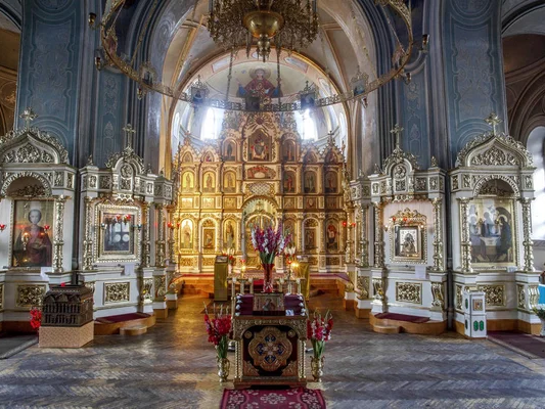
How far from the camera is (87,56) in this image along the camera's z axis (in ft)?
31.1

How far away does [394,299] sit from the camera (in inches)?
390

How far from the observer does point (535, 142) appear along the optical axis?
16.2 metres

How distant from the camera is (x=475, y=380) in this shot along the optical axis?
5.75 meters

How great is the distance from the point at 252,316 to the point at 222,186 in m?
14.2

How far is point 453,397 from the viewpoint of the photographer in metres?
5.16

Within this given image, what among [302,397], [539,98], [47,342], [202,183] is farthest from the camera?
[202,183]

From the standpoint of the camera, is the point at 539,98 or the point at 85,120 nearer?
the point at 85,120

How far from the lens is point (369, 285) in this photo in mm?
10808

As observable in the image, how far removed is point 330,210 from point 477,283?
10730 mm

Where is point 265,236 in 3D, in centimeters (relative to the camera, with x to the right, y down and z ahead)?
(-11, 52, 614)

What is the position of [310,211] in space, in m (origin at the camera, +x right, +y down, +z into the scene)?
(1.90, 0.33, 19.17)

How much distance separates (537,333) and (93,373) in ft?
29.5

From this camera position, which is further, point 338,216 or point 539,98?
point 338,216

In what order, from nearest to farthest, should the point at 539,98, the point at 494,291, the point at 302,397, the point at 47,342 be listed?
1. the point at 302,397
2. the point at 47,342
3. the point at 494,291
4. the point at 539,98

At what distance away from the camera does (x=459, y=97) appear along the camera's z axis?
30.7 feet

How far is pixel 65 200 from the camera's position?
8931 millimetres

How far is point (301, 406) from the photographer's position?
4782mm

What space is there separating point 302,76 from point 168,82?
8027 millimetres

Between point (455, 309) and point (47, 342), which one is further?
point (455, 309)

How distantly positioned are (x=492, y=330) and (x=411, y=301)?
72.0 inches

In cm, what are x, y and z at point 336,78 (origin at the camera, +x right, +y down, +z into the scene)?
(307, -601, 1821)

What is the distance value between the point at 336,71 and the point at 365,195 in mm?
9152
